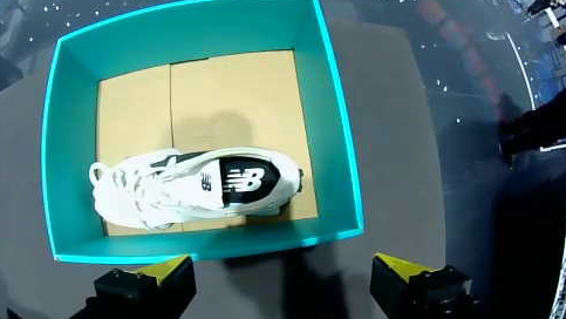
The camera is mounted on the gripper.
How wide should I open the fingers to get around the shoe seen at column 162, row 188? Report lengths in metres. Round it. Use a full sentence. -> The shoe seen at column 162, row 188 measures 0.07 meters across.
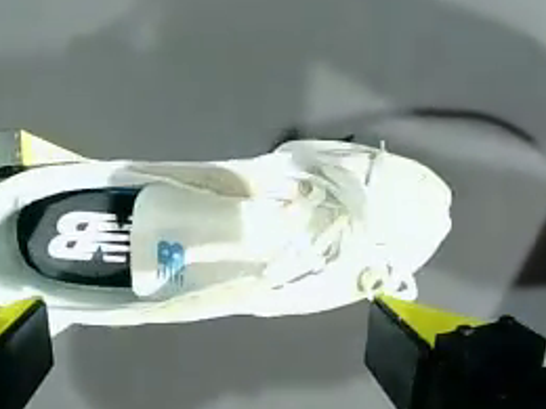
How wide should I open the fingers to get around the pale tongue? Report lengths in metres. Round it. Use a full sentence. -> The pale tongue measures 0.04 meters across.
